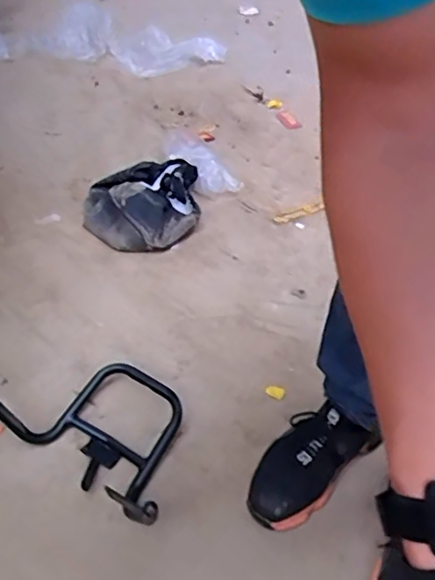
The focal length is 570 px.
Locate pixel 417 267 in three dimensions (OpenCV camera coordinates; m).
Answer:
(0.100, -0.012, 0.292)

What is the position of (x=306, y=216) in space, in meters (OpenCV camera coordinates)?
(0.209, -0.176, 1.345)

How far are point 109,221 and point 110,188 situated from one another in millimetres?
89

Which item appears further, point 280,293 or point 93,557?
point 280,293

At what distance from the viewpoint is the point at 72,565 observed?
0.82m

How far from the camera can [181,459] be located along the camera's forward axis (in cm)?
91.8

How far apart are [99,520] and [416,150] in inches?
29.61

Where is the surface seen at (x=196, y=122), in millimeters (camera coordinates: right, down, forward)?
(-62, -490, 1622)

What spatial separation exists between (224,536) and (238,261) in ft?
1.86

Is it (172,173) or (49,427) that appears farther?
(172,173)

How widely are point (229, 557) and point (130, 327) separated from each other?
1.428 feet

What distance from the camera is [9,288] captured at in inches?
45.86

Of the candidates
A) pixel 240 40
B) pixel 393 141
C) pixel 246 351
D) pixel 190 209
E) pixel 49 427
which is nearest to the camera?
pixel 393 141

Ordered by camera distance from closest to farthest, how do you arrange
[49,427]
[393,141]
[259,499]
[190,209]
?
[393,141] < [259,499] < [49,427] < [190,209]

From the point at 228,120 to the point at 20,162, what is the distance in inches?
23.63

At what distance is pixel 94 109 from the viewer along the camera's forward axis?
65.92 inches

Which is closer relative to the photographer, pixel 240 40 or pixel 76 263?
pixel 76 263

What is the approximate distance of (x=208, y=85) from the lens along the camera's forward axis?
179.0 cm

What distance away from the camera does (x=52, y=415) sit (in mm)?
958

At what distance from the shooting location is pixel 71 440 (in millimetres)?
937

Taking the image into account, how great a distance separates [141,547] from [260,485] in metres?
0.19

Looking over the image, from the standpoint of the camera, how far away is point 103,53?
1981 mm

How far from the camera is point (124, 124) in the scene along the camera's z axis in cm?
164.5
